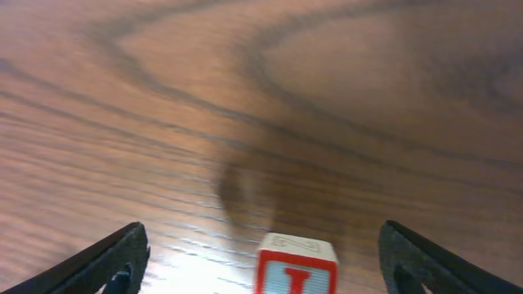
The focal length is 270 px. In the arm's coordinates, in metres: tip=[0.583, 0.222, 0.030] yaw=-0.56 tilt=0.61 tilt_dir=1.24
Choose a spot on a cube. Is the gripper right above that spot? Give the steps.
Cube: at (297, 269)
Spot straight below the gripper: (262, 237)
Error right in the image: about 0.013 m
Error up in the image: about -0.010 m
Image right, in the arm's axes = (cos(yaw), sin(yaw)) = (cos(-0.56), sin(-0.56)) = (0.847, -0.531)
Image up, in the arm's axes = (-sin(yaw), cos(yaw)) = (0.531, 0.847)
Move = error right * image right + error up * image up = 0.013 * (0.847, -0.531) + (-0.010) * (0.531, 0.847) = (0.006, -0.015) m
Target = tip + move = (0.583, 0.222) + (0.006, -0.015) = (0.589, 0.207) m
Distance to move = sqrt(0.006^2 + (-0.015)^2) = 0.016 m
Lined up (within 0.02 m)? 0.016 < 0.02, so yes
